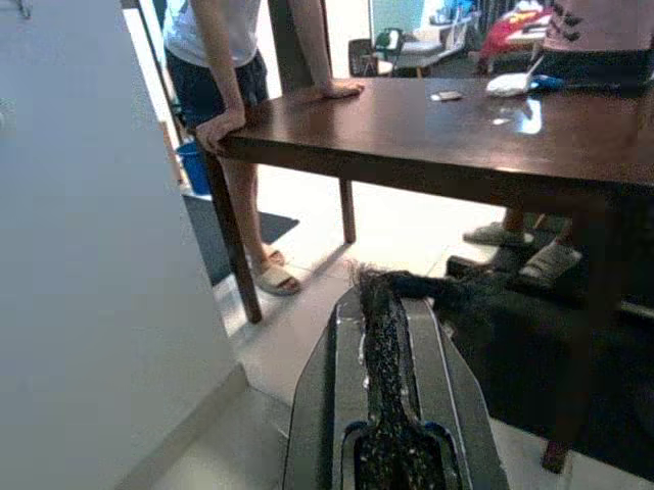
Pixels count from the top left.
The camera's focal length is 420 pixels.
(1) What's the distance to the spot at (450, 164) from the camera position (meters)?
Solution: 0.643
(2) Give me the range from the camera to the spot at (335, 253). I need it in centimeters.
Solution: 172.9
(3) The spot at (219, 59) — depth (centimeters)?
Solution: 100.2
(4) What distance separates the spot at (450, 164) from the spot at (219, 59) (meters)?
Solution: 0.667
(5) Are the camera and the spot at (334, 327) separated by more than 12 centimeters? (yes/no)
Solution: no
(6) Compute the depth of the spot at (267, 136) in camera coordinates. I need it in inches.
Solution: 35.3
